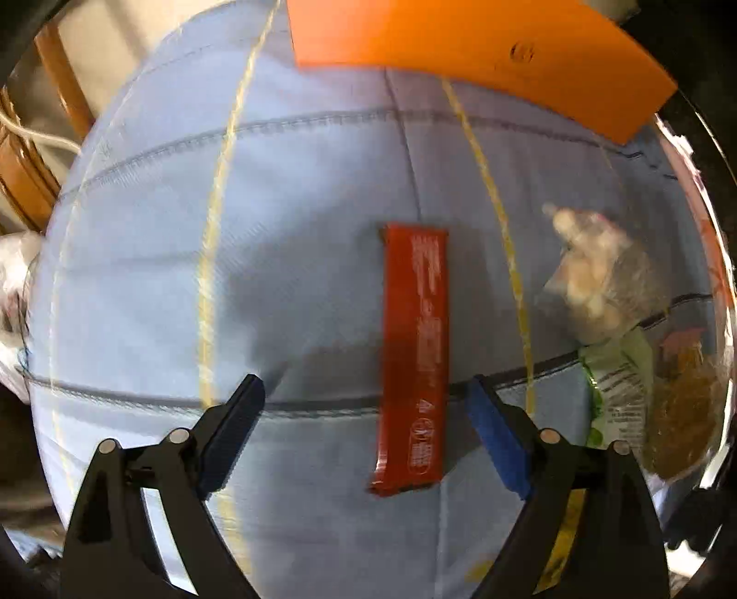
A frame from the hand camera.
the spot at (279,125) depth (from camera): 157 millimetres.
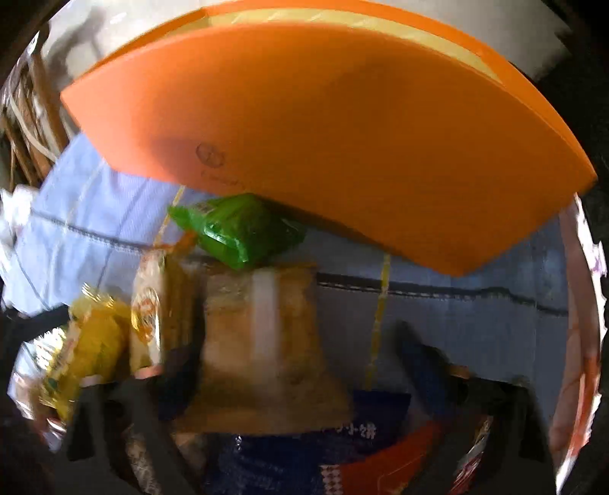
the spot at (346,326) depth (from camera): 115 millimetres.
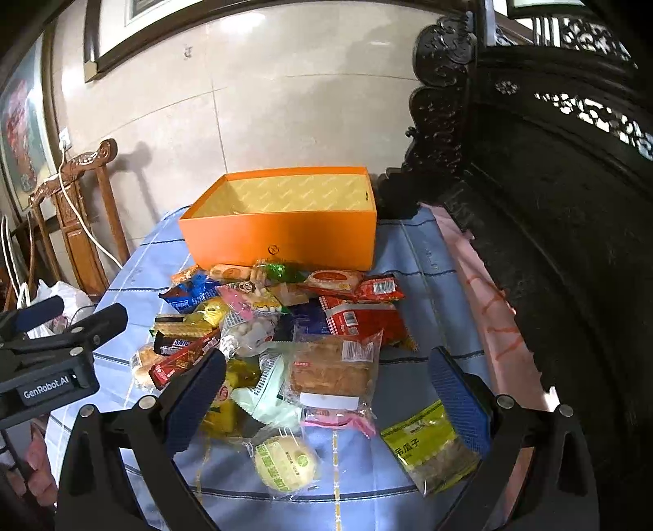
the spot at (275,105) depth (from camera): 470 millimetres.
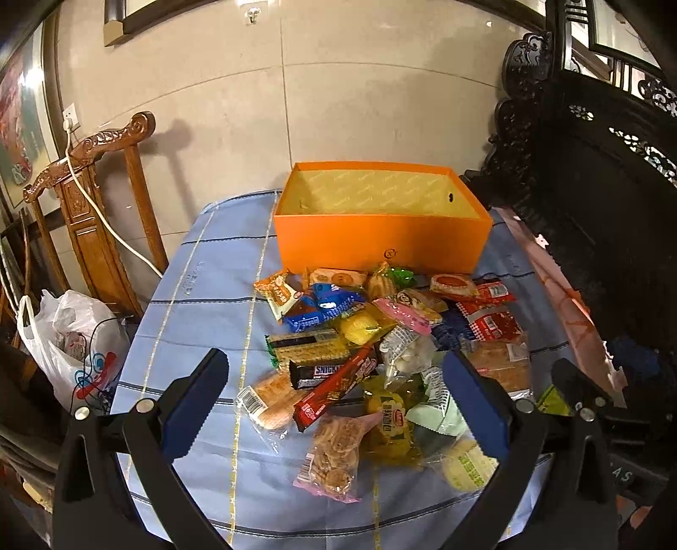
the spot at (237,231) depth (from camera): 506 millimetres.
